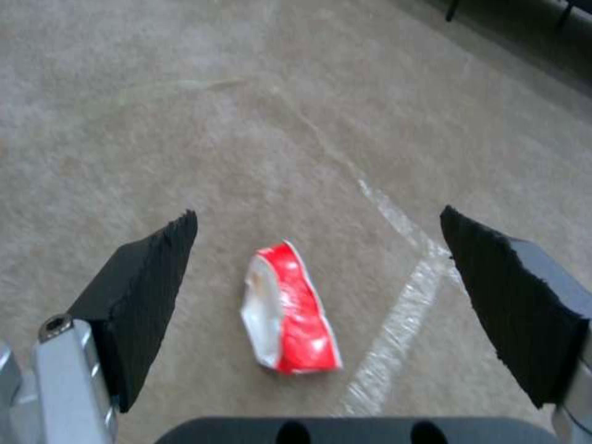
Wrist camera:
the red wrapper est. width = 10.4cm.
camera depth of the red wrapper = 35.7cm.
